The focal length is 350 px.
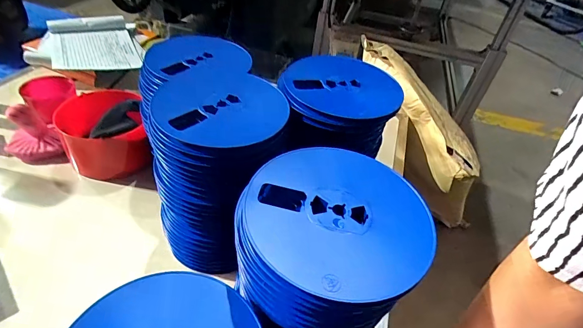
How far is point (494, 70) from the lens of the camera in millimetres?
1182

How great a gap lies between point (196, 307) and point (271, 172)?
145 millimetres

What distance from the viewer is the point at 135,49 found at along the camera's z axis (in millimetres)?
980

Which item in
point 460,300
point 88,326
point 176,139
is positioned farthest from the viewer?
point 460,300

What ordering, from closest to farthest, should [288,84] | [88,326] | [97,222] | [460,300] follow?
[88,326], [288,84], [97,222], [460,300]

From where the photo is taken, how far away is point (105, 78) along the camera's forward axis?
0.904m

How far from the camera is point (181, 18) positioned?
5.779ft

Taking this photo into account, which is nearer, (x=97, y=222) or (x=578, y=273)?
(x=578, y=273)

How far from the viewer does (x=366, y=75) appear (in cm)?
52.6

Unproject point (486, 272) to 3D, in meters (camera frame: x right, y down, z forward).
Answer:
(0.710, 0.394, 1.258)

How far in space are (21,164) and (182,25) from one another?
138.2cm

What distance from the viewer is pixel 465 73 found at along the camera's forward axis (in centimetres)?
201.5

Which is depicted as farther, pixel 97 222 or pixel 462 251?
pixel 462 251

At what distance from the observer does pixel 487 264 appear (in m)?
1.270

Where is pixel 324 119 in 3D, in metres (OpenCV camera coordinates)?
(0.043, -0.059, 0.454)

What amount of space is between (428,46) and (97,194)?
1.159m

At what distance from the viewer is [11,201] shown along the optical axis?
2.027 ft

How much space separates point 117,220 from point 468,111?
1.195 meters

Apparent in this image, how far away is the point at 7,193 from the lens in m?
0.626

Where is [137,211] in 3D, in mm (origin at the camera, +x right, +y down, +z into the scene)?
(-276, 85, 620)

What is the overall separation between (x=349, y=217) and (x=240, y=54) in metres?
0.411

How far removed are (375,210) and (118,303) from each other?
0.252 metres

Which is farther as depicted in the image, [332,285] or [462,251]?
[462,251]
